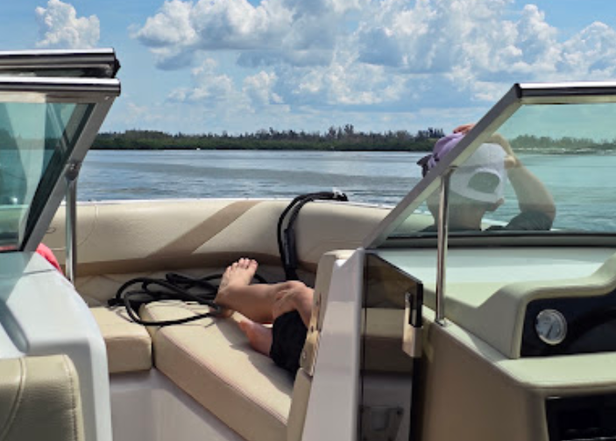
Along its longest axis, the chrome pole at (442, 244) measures 0.36 meters.
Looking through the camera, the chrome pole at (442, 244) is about 2.84 meters away.
